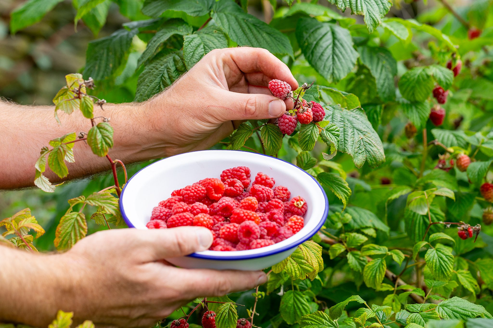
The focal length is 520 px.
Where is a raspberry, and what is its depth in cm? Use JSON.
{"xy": [244, 216], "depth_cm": 43.6}
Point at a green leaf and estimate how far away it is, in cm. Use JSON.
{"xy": [326, 48], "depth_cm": 59.2}
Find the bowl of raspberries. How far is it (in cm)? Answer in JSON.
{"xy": [228, 205], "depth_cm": 45.8}
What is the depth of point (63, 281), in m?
0.384
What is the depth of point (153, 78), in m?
0.587
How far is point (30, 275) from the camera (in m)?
0.382
